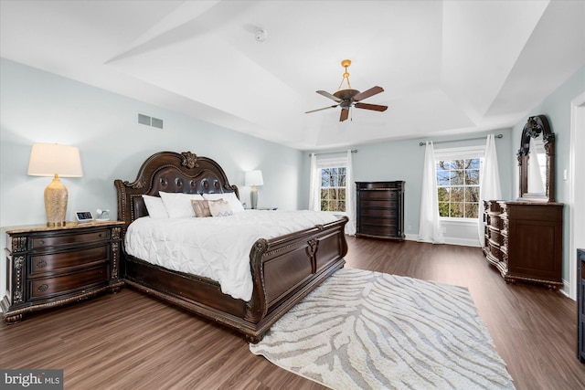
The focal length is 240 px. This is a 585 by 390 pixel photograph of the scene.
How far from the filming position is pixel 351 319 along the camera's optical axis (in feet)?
7.52

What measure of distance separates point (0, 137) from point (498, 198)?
7947 millimetres

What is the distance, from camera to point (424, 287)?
305cm

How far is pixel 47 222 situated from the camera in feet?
8.83

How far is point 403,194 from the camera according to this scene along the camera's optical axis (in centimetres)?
599

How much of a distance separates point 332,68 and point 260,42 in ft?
4.02

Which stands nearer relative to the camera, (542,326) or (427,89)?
(542,326)

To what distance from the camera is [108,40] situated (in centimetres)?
241

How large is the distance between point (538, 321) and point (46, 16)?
527cm

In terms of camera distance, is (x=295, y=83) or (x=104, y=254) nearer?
(x=104, y=254)

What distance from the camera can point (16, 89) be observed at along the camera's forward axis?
2.61 metres

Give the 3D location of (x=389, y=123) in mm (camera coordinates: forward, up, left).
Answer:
(5688, 1695, -2314)

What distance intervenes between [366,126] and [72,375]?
626 centimetres

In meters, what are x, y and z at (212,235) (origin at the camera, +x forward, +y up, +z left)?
(2.20, -0.37, 0.74)

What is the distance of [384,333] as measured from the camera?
80.7 inches

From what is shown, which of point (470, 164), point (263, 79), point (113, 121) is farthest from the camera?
point (470, 164)

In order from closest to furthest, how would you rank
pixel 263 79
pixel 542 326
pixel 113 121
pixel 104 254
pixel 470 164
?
1. pixel 542 326
2. pixel 104 254
3. pixel 113 121
4. pixel 263 79
5. pixel 470 164

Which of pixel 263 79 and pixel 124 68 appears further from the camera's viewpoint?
pixel 263 79

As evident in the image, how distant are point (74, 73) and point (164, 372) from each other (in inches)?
135

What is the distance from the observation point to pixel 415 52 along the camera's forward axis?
329cm

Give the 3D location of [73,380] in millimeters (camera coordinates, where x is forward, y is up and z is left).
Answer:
(1528, -1185, 1398)

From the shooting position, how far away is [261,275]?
6.37 ft

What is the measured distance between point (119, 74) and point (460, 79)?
465cm
